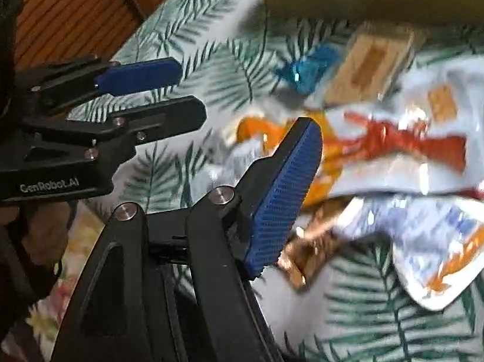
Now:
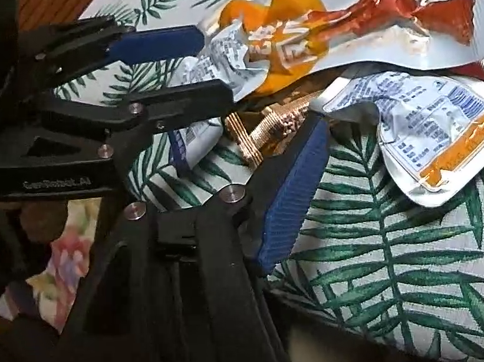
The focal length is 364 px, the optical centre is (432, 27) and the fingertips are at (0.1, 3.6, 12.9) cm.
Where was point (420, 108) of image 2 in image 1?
[424, 233]
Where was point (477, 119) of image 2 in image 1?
[469, 237]
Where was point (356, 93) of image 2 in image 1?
[370, 217]
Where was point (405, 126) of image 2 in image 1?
[413, 247]
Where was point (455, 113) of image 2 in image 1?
[452, 234]
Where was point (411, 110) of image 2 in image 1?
[417, 235]
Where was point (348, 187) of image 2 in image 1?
[367, 288]
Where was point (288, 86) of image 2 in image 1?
[311, 205]
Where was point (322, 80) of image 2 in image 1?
[340, 201]
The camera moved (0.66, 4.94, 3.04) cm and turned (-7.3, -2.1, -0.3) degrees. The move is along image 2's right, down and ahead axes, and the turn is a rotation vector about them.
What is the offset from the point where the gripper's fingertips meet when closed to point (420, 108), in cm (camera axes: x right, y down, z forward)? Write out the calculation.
Match in image 1: (424, 233)
Lens distortion: too large to triangulate
Depth: about 14.6 cm
Right of the camera = (x - centre x) * depth / focal length = (420 - 432) * 14.6 / 364 = -0.5 cm
Down from the camera = (y - centre y) * depth / focal length = (108 - 27) * 14.6 / 364 = 3.2 cm
From the fingertips = (right, down, depth) - fingertips = (-0.5, 3.2, 14.6) - (0.1, 3.6, 12.9) = (-0.6, -0.4, 1.7) cm
Between the fingers? no
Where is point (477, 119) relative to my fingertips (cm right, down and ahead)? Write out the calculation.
Match in image 1: (469, 237)
Lens distortion: too large to triangulate
Depth: about 14.8 cm
Right of the camera: about 1.9 cm
Down from the camera: about 3.9 cm
From the fingertips = (right, down, depth) - fingertips = (1.9, 3.9, 14.8) - (0.1, 3.6, 12.9) = (1.8, 0.3, 1.9) cm
Between the fingers? no
